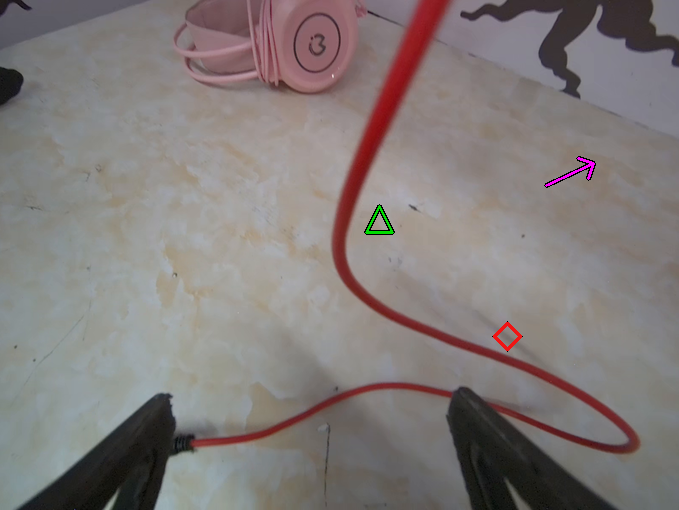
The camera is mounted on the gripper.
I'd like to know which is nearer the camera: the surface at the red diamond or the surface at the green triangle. surface at the red diamond
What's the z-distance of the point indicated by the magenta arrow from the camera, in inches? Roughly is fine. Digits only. 13
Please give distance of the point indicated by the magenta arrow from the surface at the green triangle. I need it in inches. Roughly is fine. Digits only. 10
